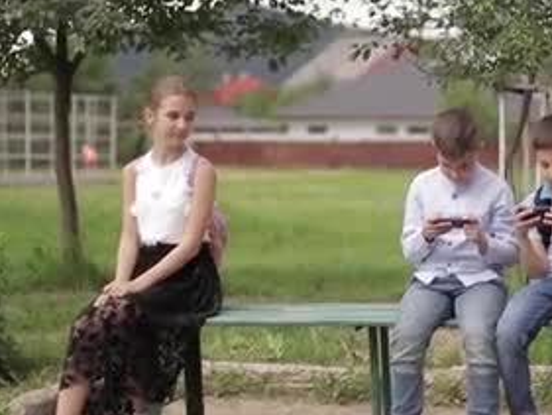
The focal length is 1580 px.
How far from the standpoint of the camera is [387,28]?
458 inches

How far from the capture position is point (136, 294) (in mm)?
6335

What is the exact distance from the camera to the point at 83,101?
4324cm

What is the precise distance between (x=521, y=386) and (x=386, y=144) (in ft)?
203

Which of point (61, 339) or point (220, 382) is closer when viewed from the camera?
point (220, 382)

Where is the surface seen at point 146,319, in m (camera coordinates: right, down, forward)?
(-0.52, 0.45, 6.39)

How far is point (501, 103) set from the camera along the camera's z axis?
1148 cm

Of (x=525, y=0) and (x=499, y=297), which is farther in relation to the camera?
(x=525, y=0)

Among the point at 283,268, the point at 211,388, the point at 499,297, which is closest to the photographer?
the point at 499,297

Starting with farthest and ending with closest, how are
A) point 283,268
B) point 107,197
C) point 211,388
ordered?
point 107,197, point 283,268, point 211,388

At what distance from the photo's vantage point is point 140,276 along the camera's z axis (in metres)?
6.45

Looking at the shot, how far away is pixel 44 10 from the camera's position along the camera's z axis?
1108 centimetres

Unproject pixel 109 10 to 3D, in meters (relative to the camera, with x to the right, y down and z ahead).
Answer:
(-1.14, -1.35, 10.99)

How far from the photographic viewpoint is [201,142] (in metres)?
76.9

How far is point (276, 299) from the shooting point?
497 inches

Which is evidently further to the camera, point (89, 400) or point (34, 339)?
point (34, 339)

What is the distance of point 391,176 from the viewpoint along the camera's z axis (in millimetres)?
53526

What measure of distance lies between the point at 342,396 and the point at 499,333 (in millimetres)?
1893

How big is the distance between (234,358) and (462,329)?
274cm

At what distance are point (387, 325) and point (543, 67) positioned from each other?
4523 millimetres

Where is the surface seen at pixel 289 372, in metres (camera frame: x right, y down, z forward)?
(0.07, 0.82, 7.90)

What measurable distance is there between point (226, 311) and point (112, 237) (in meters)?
14.2

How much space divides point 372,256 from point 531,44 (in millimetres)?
7701
